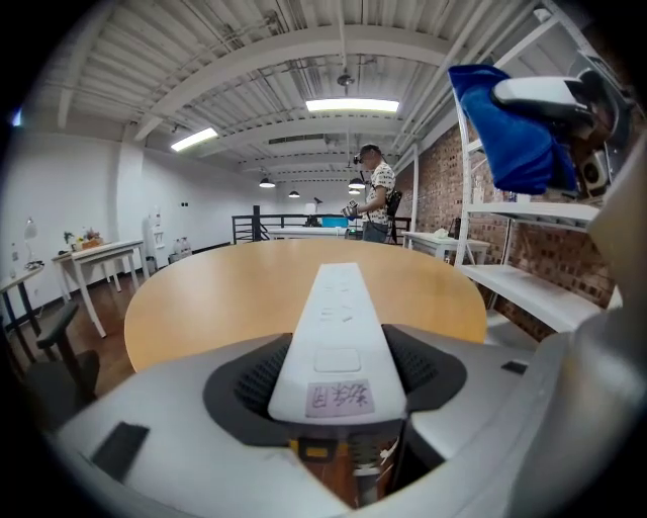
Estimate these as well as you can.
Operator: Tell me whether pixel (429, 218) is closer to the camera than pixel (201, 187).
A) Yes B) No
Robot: A) Yes
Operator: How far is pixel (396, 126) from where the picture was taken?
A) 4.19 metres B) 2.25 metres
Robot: B) 2.25 metres
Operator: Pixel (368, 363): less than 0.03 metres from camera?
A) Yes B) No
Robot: B) No
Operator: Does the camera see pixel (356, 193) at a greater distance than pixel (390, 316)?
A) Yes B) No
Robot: A) Yes
